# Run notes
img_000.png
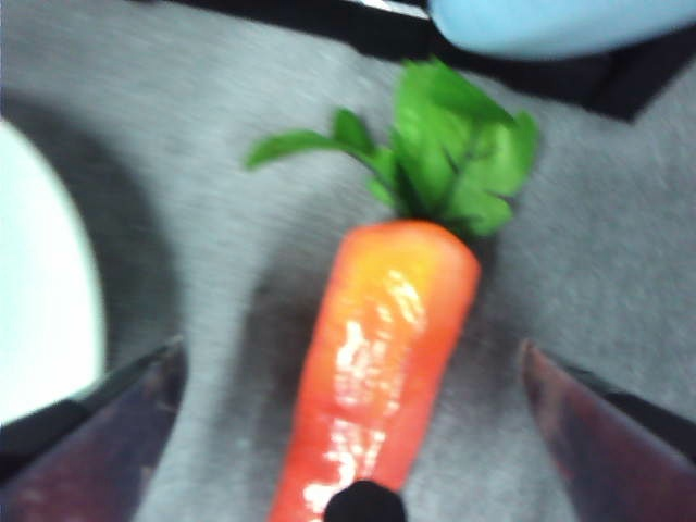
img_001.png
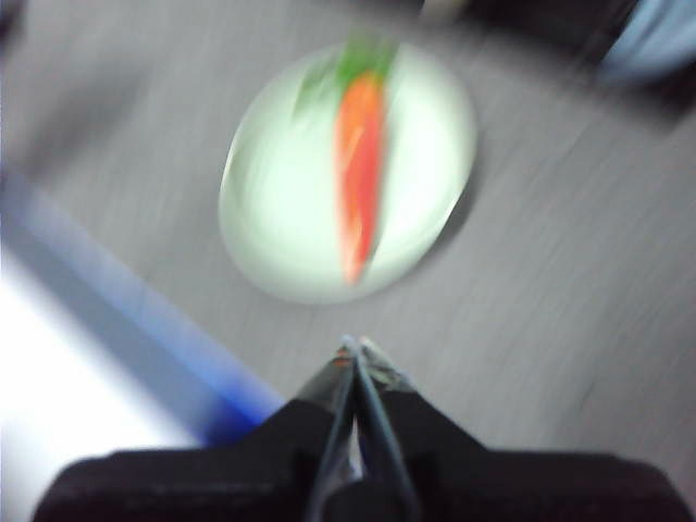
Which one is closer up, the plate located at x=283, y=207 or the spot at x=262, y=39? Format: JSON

{"estimate": "plate located at x=283, y=207"}

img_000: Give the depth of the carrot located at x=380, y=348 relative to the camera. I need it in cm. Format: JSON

{"estimate_cm": 12.1}

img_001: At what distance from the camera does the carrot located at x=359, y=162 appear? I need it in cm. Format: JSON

{"estimate_cm": 39.0}

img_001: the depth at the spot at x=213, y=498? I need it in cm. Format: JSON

{"estimate_cm": 5.3}

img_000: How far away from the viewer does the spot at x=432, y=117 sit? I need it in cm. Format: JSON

{"estimate_cm": 13.6}

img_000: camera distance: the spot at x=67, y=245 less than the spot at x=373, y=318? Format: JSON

{"estimate": false}

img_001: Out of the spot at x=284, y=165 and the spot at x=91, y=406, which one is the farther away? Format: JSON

{"estimate": "spot at x=284, y=165"}

